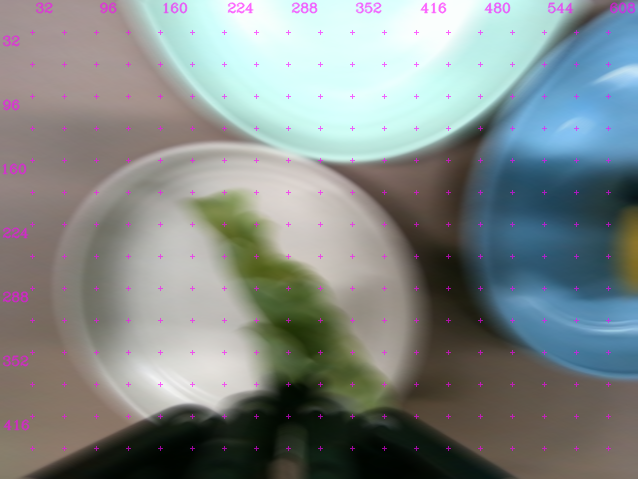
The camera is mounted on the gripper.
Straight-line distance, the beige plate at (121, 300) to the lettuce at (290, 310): 15.0 cm.
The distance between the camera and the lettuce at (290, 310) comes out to 12.7 cm.
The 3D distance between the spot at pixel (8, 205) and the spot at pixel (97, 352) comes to 10.2 cm.
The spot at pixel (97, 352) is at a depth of 22.5 cm.
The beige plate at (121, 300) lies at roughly 22.9 cm from the camera.
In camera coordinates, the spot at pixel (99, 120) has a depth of 20.7 cm.
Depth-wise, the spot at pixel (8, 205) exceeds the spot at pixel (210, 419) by 10.9 cm.
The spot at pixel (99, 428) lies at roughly 28.2 cm from the camera.
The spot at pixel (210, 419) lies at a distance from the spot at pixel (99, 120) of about 17.3 cm.
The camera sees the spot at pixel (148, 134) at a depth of 20.8 cm.
